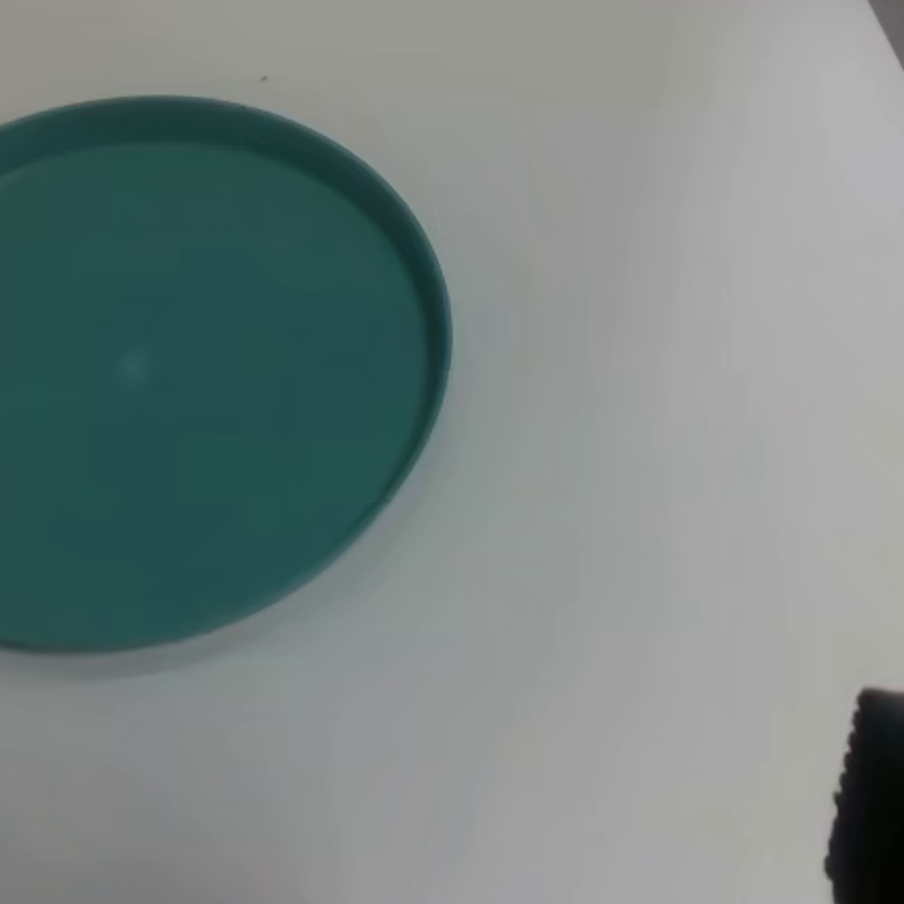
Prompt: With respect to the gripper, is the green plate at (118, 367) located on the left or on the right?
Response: left

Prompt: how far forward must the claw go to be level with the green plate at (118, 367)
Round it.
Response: 32 cm

